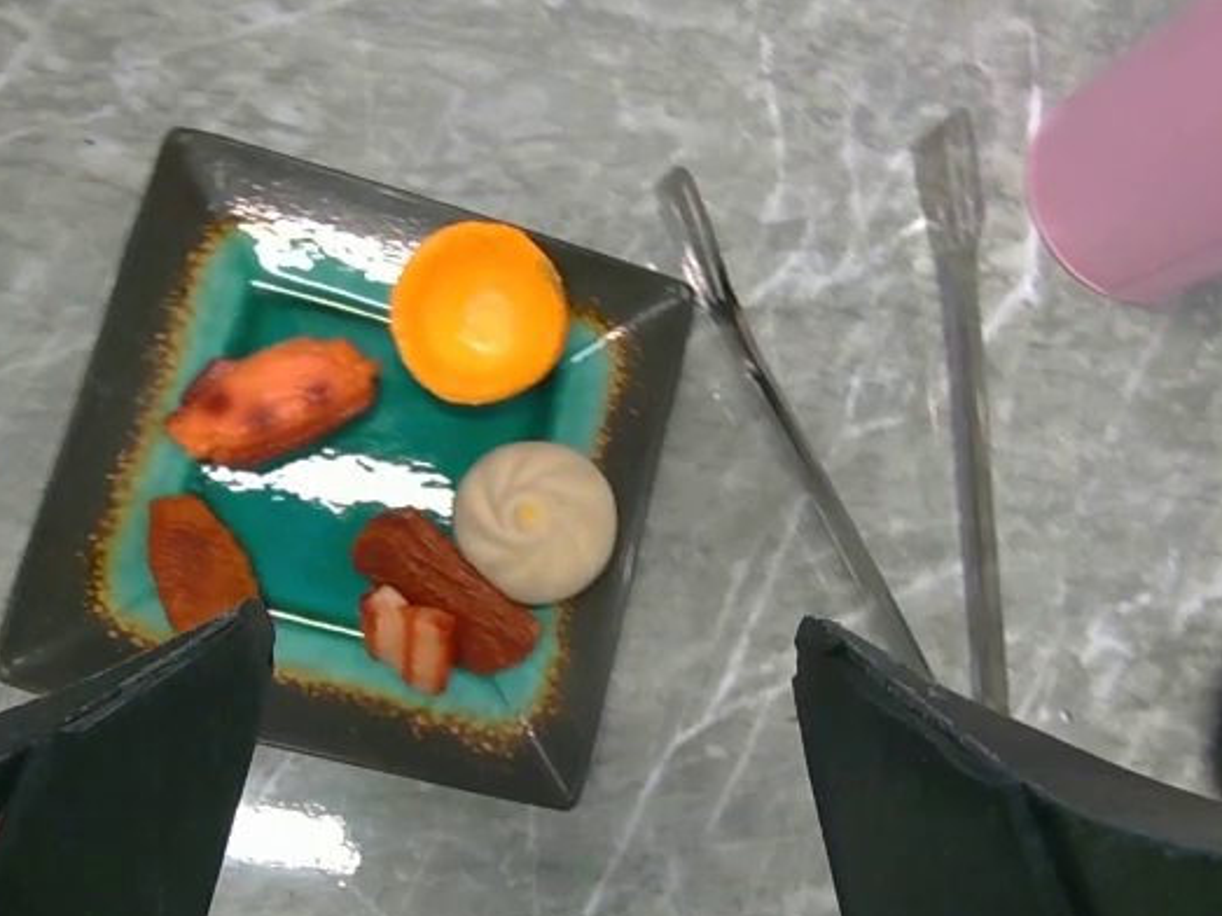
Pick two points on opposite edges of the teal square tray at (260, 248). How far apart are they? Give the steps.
True span ≈ 20.8 cm
Edge pixels: (77, 402), (638, 536)
Apparent span = √((638 - 77)² + (536 - 402)²) = 577 px
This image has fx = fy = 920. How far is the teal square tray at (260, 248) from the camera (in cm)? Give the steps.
Distance = focal length · true span / apparent span = 920 · 20.8 / 577 = 33.2 cm
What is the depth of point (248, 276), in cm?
34.0
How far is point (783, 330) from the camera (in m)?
0.388
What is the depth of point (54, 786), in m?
0.088
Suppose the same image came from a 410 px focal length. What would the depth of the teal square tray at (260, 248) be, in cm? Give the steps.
Distance = focal length · true span / apparent span = 410 · 20.8 / 577 = 14.8 cm
